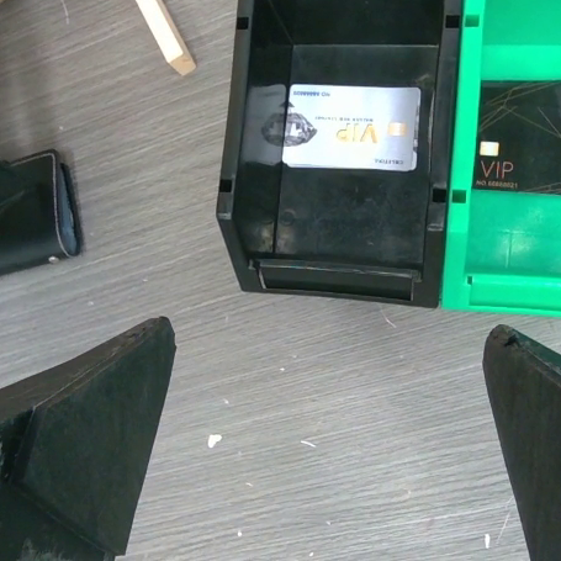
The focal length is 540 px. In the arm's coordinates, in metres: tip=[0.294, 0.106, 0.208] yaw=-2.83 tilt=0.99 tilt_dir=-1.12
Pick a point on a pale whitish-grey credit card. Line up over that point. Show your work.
Pale whitish-grey credit card: pixel (352, 123)
Where the gripper would land: (391, 329)
Offset right in the image ≈ -0.024 m
Offset up in the image ≈ 0.134 m
Image right, in the arm's axes = (cos(yaw), sin(yaw)) = (cos(-2.83), sin(-2.83)) = (-0.952, -0.307)
Image up, in the arm's axes = (-sin(yaw), cos(yaw)) = (0.307, -0.952)
Move = offset right · image right + offset up · image up = -0.024 · (-0.952, -0.307) + 0.134 · (0.307, -0.952) = (0.064, -0.120) m
New position = tip + move = (0.294, 0.106) + (0.064, -0.120) = (0.358, -0.014) m
Length of the move = √(0.064² + (-0.120)²) = 0.136 m
Lined up to begin with (within 0.02 m)? 0.136 ≥ 0.02, so no
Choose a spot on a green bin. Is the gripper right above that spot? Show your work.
Green bin: pixel (555, 255)
Where the gripper would land: (391, 329)
Offset right in the image ≈ 0.101 m
Offset up in the image ≈ 0.045 m
Image right, in the arm's axes = (cos(yaw), sin(yaw)) = (cos(-2.83), sin(-2.83)) = (-0.952, -0.307)
Image up, in the arm's axes = (-sin(yaw), cos(yaw)) = (0.307, -0.952)
Move = offset right · image right + offset up · image up = 0.101 · (-0.952, -0.307) + 0.045 · (0.307, -0.952) = (-0.082, -0.074) m
New position = tip + move = (0.294, 0.106) + (-0.082, -0.074) = (0.212, 0.032) m
Length of the move = √((-0.082)² + (-0.074)²) = 0.110 m
Lined up (within 0.02 m)? 0.110 ≥ 0.02, so no
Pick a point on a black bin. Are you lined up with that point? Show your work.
Black bin: pixel (348, 33)
Where the gripper would land: (391, 329)
Offset right in the image ≈ -0.023 m
Offset up in the image ≈ 0.188 m
Image right, in the arm's axes = (cos(yaw), sin(yaw)) = (cos(-2.83), sin(-2.83)) = (-0.952, -0.307)
Image up, in the arm's axes = (-sin(yaw), cos(yaw)) = (0.307, -0.952)
Move = offset right · image right + offset up · image up = -0.023 · (-0.952, -0.307) + 0.188 · (0.307, -0.952) = (0.080, -0.172) m
New position = tip + move = (0.294, 0.106) + (0.080, -0.172) = (0.374, -0.066) m
Length of the move = √(0.080² + (-0.172)²) = 0.190 m
Lined up (within 0.02 m)? 0.190 ≥ 0.02, so no
